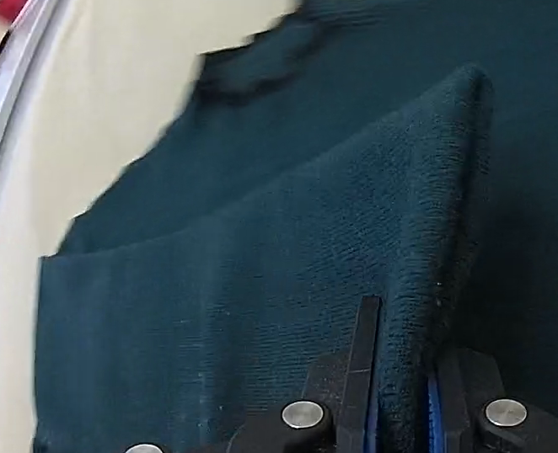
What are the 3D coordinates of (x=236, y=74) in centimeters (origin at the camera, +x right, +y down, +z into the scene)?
(-2.5, -7.9, 26.8)

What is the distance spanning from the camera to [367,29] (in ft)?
0.69

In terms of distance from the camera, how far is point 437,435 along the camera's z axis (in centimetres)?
7.6

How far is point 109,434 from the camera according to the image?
0.817ft

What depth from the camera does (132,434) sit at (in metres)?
0.23

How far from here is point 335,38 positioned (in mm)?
223

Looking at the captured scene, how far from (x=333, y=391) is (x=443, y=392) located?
0.02 m

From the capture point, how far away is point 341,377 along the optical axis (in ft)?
0.30

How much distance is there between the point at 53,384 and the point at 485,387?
1.009ft

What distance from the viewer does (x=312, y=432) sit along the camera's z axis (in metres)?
0.08

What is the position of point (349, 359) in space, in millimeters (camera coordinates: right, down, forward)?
(13, 25, 96)

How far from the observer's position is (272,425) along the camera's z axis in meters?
0.08

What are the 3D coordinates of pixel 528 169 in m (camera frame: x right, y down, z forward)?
(0.071, -0.016, 0.138)

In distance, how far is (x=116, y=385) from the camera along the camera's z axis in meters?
0.25
